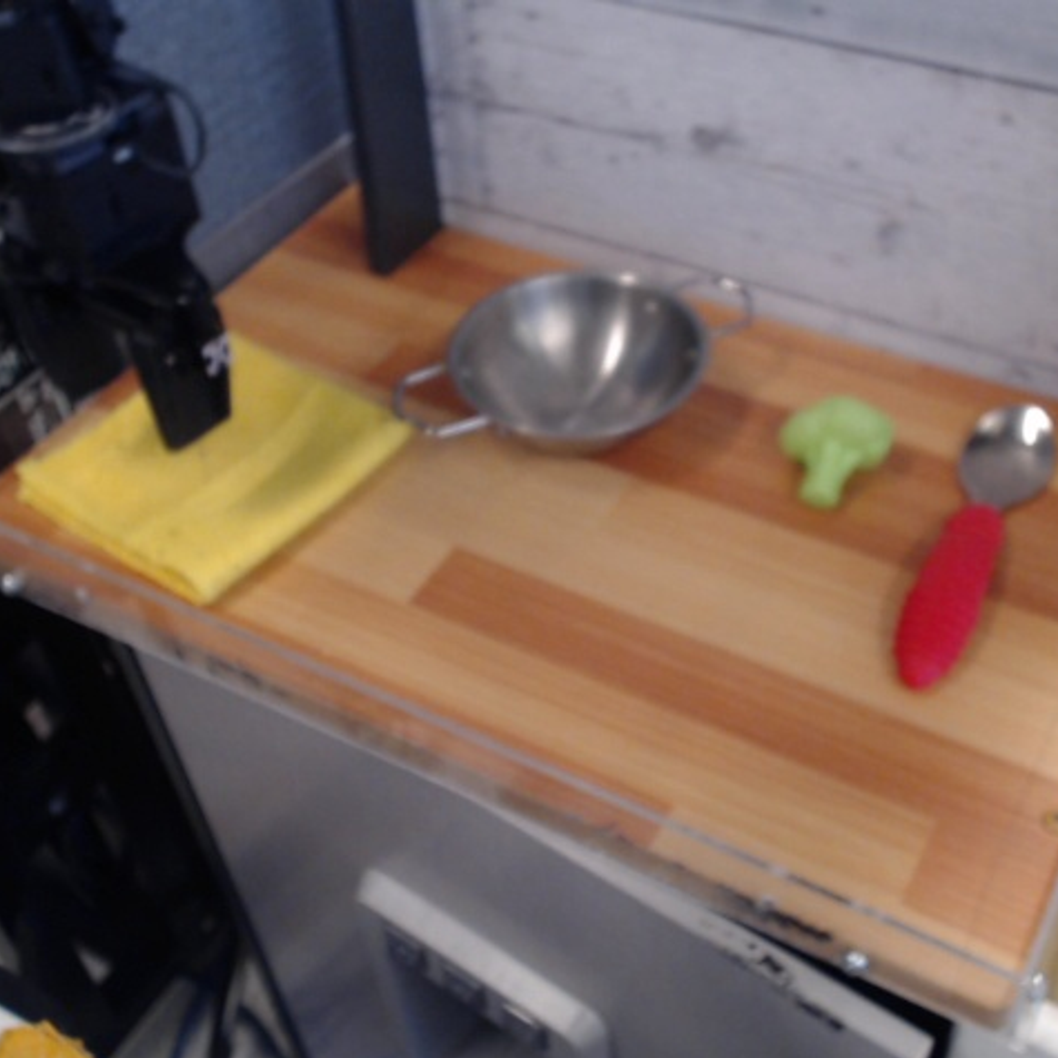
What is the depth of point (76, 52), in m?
0.40
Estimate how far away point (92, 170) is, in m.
0.41
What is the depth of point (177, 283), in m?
0.42
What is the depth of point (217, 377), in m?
0.46
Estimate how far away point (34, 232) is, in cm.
43.3
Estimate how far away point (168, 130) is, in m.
0.43
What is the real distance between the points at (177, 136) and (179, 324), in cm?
6.1
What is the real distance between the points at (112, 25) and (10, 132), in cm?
4.7
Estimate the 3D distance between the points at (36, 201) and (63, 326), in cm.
6.3
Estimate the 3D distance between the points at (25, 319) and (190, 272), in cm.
8.4
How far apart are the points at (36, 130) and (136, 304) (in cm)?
6.4
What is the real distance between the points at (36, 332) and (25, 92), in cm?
9.9
